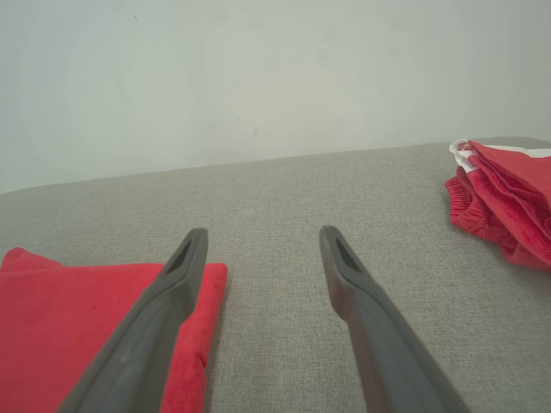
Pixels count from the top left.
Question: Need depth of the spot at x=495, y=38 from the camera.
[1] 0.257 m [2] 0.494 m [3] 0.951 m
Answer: [2] 0.494 m

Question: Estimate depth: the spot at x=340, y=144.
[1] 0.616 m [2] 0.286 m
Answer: [1] 0.616 m

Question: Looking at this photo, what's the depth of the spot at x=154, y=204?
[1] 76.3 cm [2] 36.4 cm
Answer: [2] 36.4 cm

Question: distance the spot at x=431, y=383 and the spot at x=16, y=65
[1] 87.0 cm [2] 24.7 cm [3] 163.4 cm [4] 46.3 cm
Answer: [1] 87.0 cm

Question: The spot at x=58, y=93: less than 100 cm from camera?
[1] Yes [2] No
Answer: [1] Yes

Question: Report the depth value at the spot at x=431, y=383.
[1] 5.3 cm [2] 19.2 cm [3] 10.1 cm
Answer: [1] 5.3 cm

